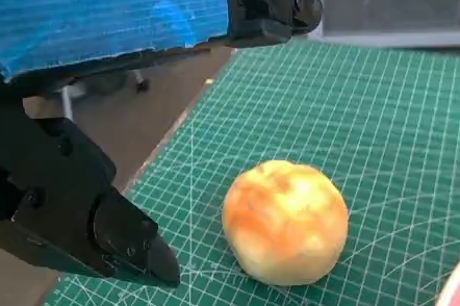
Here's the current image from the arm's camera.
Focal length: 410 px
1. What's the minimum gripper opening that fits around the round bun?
Somewhere near 0.075 meters.
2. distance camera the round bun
I'd say 0.227 meters.
